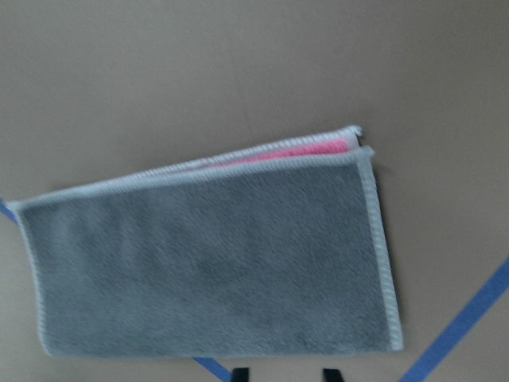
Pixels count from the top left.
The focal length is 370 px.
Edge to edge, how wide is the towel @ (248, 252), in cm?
The width across the towel @ (248, 252) works out to 12.5 cm.

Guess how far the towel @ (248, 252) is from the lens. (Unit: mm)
The depth of the towel @ (248, 252) is 220 mm.

